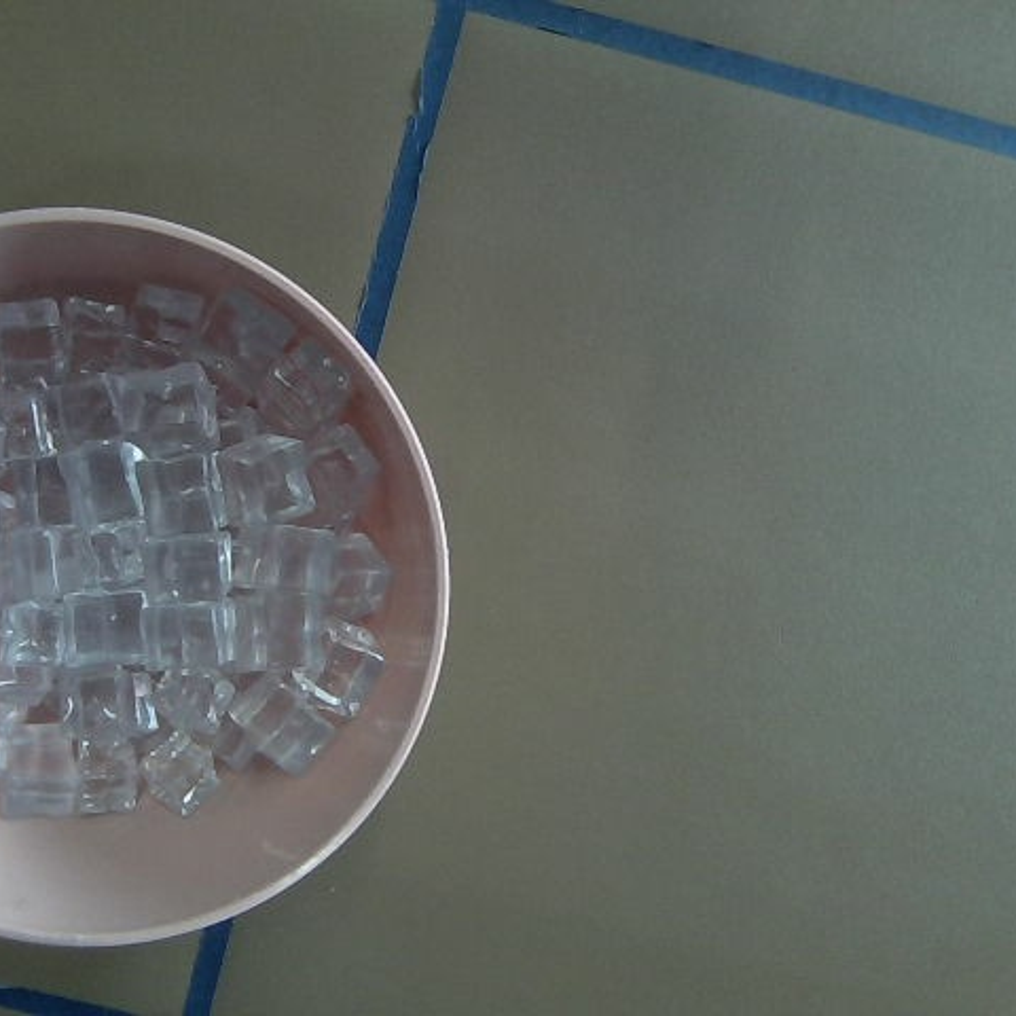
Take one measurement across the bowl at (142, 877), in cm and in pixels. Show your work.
True size: about 20.3 cm
Edge pixels: (78, 210), (78, 945)
Size in the image = 945 - 210 = 735 px
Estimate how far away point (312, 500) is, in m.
0.305
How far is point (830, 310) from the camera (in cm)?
35.3
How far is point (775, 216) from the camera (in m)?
0.350
